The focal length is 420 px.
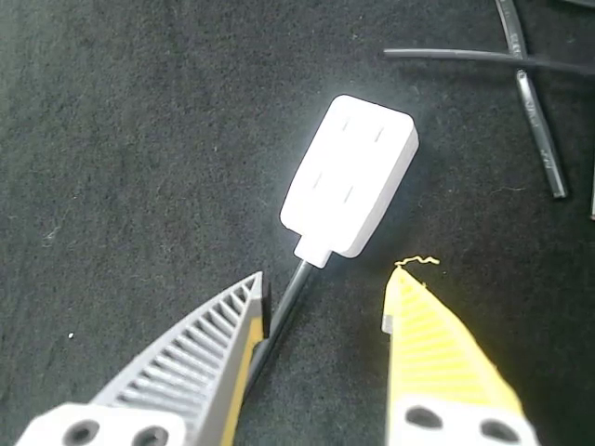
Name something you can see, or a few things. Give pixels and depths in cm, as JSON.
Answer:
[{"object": "white outlet socket", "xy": [349, 186], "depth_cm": 13.6}]

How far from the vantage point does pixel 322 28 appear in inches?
6.86

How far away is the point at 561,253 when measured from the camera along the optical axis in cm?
12.9

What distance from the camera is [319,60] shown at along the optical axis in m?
0.171

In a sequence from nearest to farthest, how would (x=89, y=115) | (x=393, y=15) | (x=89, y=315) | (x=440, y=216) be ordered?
(x=440, y=216) < (x=393, y=15) < (x=89, y=315) < (x=89, y=115)

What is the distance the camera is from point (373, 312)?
14.4cm

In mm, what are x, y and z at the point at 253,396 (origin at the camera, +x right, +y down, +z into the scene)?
(-13, 64, 153)

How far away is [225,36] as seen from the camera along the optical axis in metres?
0.191

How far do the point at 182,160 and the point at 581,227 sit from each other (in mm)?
149

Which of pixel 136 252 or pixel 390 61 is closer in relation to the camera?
pixel 390 61

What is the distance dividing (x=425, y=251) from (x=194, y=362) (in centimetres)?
8.6

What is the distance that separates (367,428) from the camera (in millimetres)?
137

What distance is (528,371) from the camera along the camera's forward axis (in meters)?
0.125

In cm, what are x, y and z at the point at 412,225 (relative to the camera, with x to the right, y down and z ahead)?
(4.3, 0.3, 14.5)

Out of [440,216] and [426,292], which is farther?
[440,216]

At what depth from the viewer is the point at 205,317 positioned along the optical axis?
10.7 cm

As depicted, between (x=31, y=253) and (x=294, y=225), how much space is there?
0.142 metres

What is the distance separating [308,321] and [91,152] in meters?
0.134
